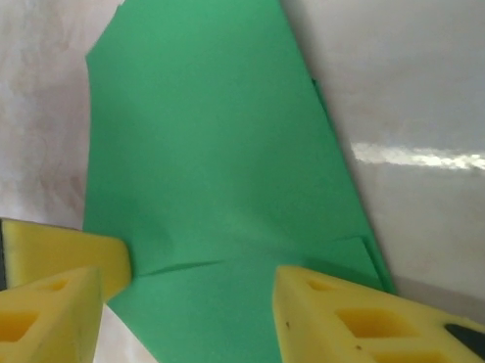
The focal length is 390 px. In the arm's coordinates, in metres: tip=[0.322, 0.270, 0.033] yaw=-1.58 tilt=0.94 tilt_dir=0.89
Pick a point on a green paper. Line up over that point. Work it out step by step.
Green paper: at (218, 164)
Going straight down, the gripper lands at: (244, 268)
Offset right in the image ~ -0.010 m
Offset up in the image ~ 0.030 m
Image right, in the arm's axes = (cos(yaw), sin(yaw)) = (cos(-1.58), sin(-1.58)) = (-0.009, -1.000)
Image up, in the arm's axes = (-sin(yaw), cos(yaw)) = (1.000, -0.009)
Move = offset right * image right + offset up * image up = -0.010 * (-0.009, -1.000) + 0.030 * (1.000, -0.009) = (0.030, 0.010) m
New position = tip + move = (0.322, 0.270) + (0.030, 0.010) = (0.352, 0.280) m
Length of the move = sqrt(0.030**2 + 0.010**2) = 0.032 m
Lined up before moving (within 0.02 m)? 0.032 >= 0.02, so no
